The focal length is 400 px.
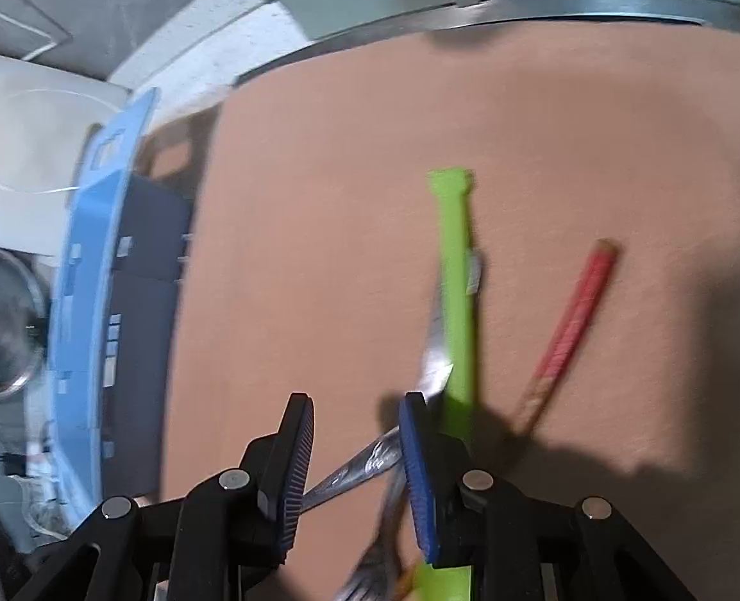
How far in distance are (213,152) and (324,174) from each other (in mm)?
132

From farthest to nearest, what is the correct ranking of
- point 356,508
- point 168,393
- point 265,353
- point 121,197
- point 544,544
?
point 168,393
point 121,197
point 265,353
point 356,508
point 544,544

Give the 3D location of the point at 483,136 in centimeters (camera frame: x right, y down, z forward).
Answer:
(4.4, -6.3, 13.8)

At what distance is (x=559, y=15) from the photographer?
0.489 feet

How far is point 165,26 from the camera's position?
1.108 feet

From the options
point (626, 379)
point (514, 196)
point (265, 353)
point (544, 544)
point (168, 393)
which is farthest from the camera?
point (168, 393)

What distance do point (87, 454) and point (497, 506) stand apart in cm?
39.2

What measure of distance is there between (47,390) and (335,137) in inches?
33.29

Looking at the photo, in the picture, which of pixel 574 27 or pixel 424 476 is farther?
pixel 574 27

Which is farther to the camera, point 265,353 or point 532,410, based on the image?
point 265,353

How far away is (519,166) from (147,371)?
0.872ft

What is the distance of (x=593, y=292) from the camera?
11.0 centimetres

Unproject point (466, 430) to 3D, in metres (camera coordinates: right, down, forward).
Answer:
(0.033, 0.044, 0.126)

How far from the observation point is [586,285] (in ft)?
0.36

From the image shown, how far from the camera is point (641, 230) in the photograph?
103mm

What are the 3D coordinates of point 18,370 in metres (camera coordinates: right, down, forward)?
(-0.700, 0.139, 0.549)

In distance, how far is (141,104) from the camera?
0.771 ft

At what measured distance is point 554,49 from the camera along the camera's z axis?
122mm

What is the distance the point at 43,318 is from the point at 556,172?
0.84 metres

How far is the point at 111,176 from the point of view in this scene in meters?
0.25

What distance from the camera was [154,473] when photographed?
25.5cm

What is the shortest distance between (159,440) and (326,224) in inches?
8.53

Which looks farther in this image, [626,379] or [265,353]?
[265,353]
